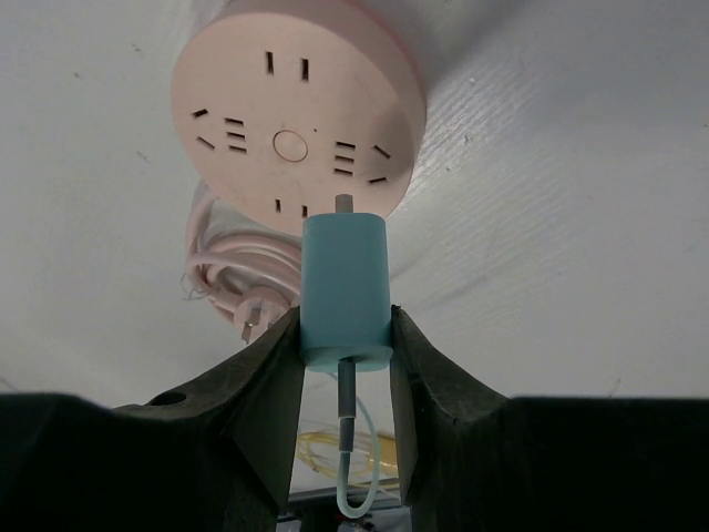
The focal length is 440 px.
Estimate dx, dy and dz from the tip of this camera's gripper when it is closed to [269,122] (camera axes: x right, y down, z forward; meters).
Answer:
(-0.030, -0.072, 0.017)

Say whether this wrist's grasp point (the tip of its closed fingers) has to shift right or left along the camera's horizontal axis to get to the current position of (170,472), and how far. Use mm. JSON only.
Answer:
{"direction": "left", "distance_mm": 19}

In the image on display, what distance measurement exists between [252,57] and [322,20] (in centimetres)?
2.8

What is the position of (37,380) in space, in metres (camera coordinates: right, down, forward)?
(-0.438, 0.157, 0.578)

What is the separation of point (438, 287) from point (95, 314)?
0.31 metres

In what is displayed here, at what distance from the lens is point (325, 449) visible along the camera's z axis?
20.43 inches

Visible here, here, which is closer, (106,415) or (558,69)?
(106,415)

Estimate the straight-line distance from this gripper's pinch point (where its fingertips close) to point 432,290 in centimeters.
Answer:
12.2

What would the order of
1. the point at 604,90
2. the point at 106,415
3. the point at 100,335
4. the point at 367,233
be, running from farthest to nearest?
the point at 100,335 → the point at 604,90 → the point at 367,233 → the point at 106,415

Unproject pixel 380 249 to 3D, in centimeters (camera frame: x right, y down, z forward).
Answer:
(0.5, -0.4, 13.9)

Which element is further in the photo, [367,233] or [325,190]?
[325,190]

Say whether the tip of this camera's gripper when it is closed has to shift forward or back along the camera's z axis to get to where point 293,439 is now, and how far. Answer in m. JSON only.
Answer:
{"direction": "back", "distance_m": 0.021}

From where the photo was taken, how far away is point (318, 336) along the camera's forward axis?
12.4 cm

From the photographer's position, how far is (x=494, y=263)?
0.23 meters

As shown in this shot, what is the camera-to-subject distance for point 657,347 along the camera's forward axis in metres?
0.26

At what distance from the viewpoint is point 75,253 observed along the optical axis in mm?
320

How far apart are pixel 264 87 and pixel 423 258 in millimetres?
127

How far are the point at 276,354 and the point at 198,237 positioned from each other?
17.8 centimetres

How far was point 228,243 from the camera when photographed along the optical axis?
25.9 centimetres

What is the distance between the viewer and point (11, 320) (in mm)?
443

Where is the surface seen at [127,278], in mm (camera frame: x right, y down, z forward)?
(-180, 11, 330)

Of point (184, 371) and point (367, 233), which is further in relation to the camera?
point (184, 371)

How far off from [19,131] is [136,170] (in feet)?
0.23

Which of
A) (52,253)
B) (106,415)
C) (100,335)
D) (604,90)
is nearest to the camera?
(106,415)

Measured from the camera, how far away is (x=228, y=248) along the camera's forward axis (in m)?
0.26

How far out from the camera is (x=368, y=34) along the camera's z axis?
0.14 m

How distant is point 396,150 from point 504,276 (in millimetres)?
112
